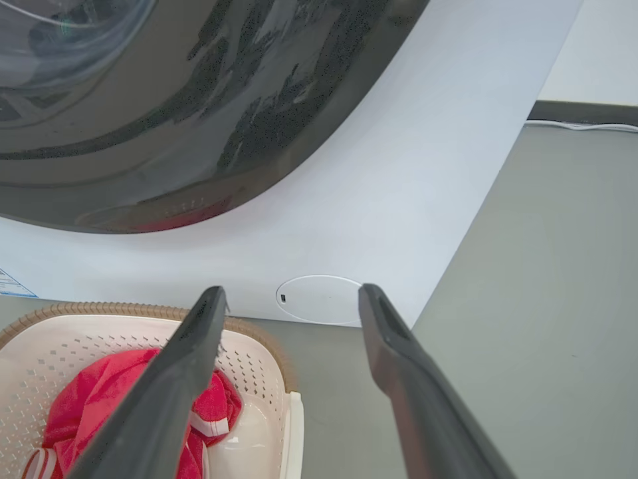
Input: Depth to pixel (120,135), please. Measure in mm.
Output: 175 mm.
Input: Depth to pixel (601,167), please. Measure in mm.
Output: 608 mm.
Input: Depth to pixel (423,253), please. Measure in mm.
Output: 277 mm.
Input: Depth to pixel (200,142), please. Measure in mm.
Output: 166 mm.
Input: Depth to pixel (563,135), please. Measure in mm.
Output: 661 mm.
